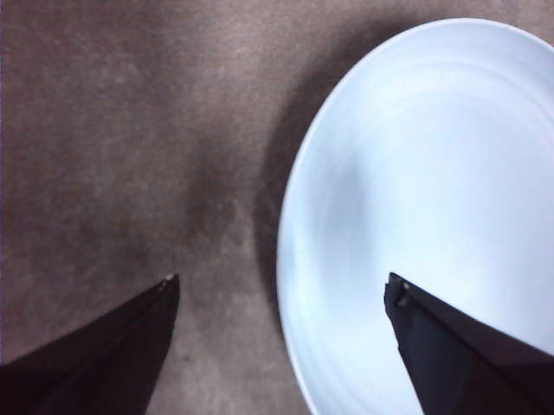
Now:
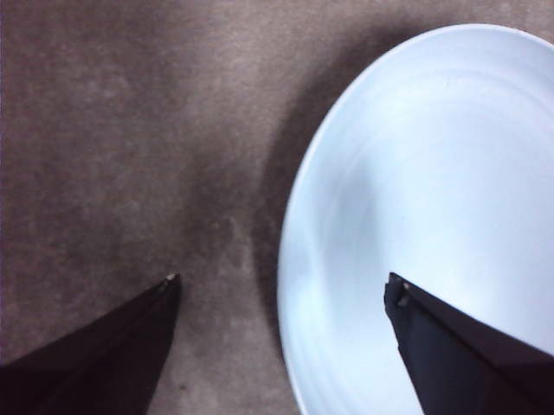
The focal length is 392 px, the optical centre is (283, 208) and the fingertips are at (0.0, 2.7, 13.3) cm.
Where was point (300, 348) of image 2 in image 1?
[299, 330]
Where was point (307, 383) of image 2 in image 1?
[306, 362]
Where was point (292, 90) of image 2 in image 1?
[292, 79]
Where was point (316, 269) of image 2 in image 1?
[312, 255]
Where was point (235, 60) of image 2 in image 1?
[238, 50]
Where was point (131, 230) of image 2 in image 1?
[139, 208]
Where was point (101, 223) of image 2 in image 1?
[111, 201]
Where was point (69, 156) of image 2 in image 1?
[82, 138]
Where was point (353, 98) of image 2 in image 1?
[349, 87]
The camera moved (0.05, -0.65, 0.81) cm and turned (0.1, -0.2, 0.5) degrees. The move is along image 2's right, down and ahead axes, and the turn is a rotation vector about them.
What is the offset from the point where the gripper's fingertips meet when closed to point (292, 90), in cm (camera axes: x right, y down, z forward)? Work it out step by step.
In image 1: (292, 79)
Lens distortion: small
Without the rotation = (292, 79) rotated by (-0.1, 0.2, -0.5) degrees = (292, 80)
Disparity in y = 80 − 90 = -10 px
Pixels from centre = 80 − 208 = -128 px
Depth = (focal length × move down − pixels from centre × move ahead) ÷ disparity = (392 × (-0.65) − (-128) × 0.81) ÷ (-10) = (-254.8 − (-103.68)) ÷ (-10) = -151.12 ÷ (-10) = 15.1 cm
Right of the camera = (x − centre x) × depth ÷ focal length = (292 − 283) × 15.1 ÷ 392 = 0.3 cm
Down from the camera = (y − centre y) × depth ÷ focal length = (90 − 208) × 15.1 ÷ 392 = -4.5 cm
Offset = (right, down, depth) − fingertips = (0.3, -4.5, 15.1) − (0.0, 2.7, 13.3) = (0.3, -7.2, 1.8) cm
Would the fingertips close on that exact spot? no
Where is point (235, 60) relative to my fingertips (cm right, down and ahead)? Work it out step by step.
In image 1: (238, 50)
Lens distortion: small
Without the rotation = (238, 50) rotated by (-0.1, 0.2, -0.5) degrees = (238, 51)
Disparity in y = 51 − 60 = -9 px, too small to triangulate
Depth ≈ 15.0 cm
Right of the camera = (x − centre x) × depth ÷ focal length = (235 − 283) × 15.0 ÷ 392 = -1.8 cm
Down from the camera = (y − centre y) × depth ÷ focal length = (60 − 208) × 15.0 ÷ 392 = -5.7 cm
Offset = (right, down, depth) − fingertips = (-1.8, -5.7, 15.0) − (0.0, 2.7, 13.3) = (-1.8, -8.4, 1.7) cm
Would the fingertips close on that exact spot? no
